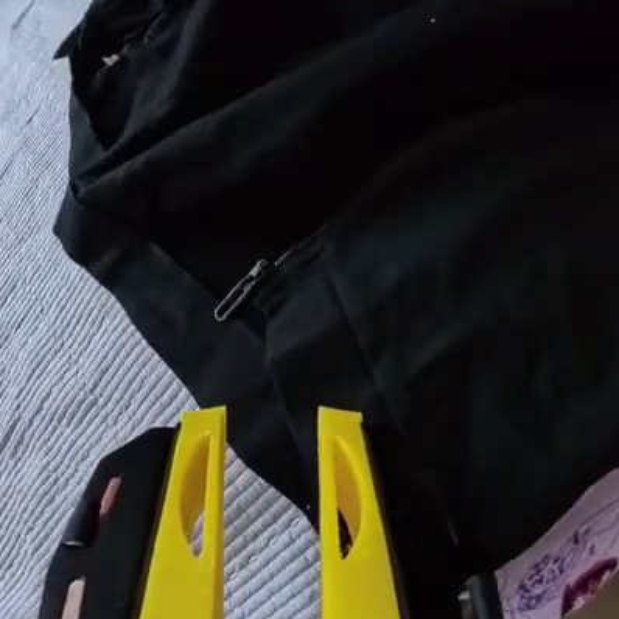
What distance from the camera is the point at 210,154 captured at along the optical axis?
0.813ft

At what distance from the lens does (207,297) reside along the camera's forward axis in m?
0.272

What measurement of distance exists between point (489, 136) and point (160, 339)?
0.765 feet

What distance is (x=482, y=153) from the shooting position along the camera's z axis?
223 millimetres

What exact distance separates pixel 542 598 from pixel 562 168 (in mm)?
230

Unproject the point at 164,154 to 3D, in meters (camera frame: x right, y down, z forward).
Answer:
(-0.086, -0.097, 0.254)

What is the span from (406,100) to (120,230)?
0.207 m

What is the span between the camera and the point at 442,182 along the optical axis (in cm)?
22.7

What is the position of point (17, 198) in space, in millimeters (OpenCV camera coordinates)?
(-318, -138, 421)

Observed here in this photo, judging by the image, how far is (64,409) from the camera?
0.993 ft

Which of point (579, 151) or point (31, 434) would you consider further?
point (31, 434)

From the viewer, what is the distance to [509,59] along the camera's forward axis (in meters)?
0.219

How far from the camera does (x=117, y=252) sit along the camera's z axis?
12.02 inches

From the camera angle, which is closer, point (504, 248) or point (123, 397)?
point (504, 248)

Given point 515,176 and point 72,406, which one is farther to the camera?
point 72,406

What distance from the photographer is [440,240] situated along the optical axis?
217mm

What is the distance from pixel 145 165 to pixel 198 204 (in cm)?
4.2

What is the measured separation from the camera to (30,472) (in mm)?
300

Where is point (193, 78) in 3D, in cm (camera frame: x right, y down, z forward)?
(-7.9, -16.7, 28.9)

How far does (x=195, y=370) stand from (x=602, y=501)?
24.8 cm

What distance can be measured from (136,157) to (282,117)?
0.102 meters
